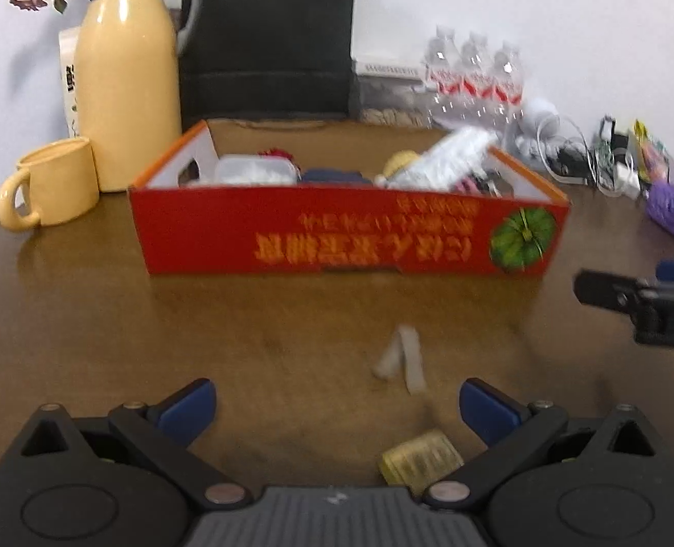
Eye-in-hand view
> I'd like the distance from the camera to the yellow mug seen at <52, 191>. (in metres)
0.318 m.
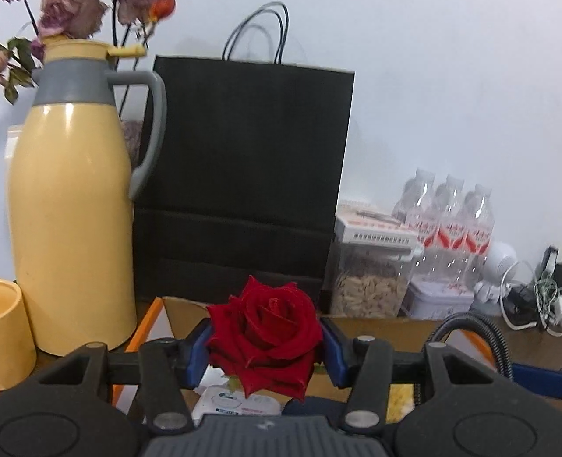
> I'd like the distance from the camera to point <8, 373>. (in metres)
0.197 m.
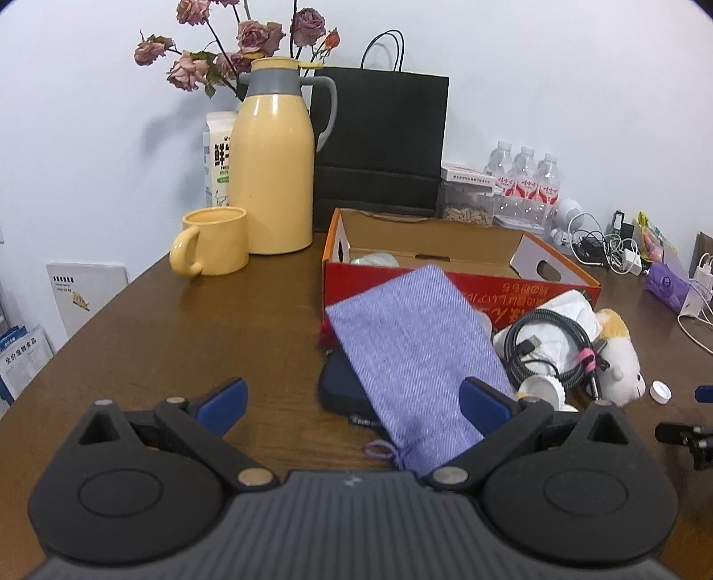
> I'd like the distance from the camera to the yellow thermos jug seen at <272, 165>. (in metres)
0.447 m.
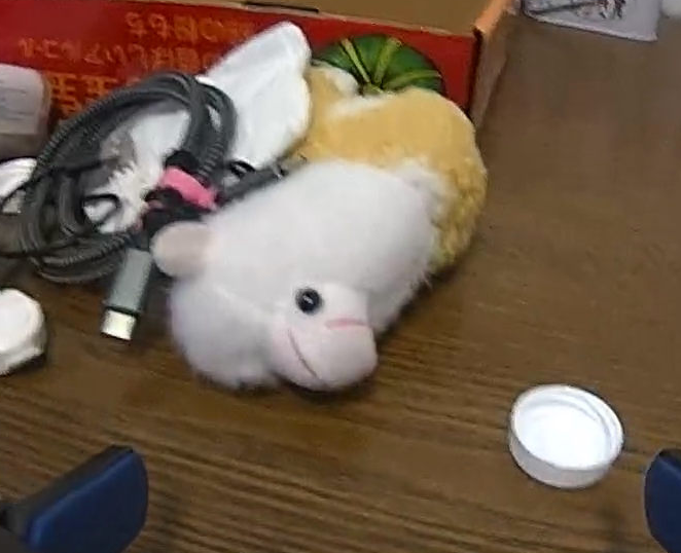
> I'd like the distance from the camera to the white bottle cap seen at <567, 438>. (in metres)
0.192 m.
